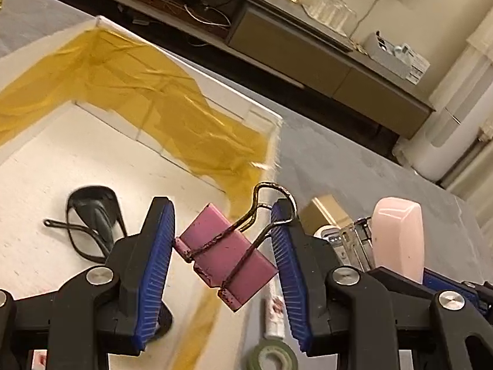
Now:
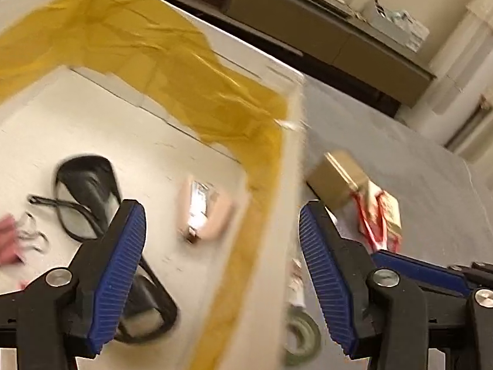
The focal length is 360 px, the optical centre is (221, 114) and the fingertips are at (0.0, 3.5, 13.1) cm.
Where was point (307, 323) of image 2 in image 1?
[286, 352]
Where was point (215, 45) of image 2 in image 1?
[204, 90]
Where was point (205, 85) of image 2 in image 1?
[195, 124]
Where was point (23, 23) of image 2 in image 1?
[36, 67]
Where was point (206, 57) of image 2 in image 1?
[196, 100]
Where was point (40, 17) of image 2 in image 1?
[50, 61]
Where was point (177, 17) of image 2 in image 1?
[171, 64]
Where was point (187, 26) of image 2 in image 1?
[180, 72]
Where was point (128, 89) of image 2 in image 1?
[127, 125]
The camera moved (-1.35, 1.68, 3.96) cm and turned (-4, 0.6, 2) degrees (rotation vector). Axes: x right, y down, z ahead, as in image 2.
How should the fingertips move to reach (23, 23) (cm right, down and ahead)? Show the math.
Match in image 1: (36, 67)
Lens distortion: too large to triangulate
Depth by eye: about 24.8 cm
Right of the camera: about -15.7 cm
Down from the camera: about -7.2 cm
From the fingertips = (right, down, depth) - fingertips = (-15.7, -7.2, 24.8) - (0.0, 3.5, 13.1) = (-15.7, -10.7, 11.7) cm
Between the fingers? no
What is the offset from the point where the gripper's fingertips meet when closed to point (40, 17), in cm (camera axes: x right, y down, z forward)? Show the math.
Match in image 1: (50, 61)
Lens distortion: too large to triangulate
Depth by eye: about 26.7 cm
Right of the camera: about -15.2 cm
Down from the camera: about -8.1 cm
From the fingertips = (right, down, depth) - fingertips = (-15.2, -8.1, 26.7) - (0.0, 3.5, 13.1) = (-15.2, -11.6, 13.6) cm
Between the fingers? no
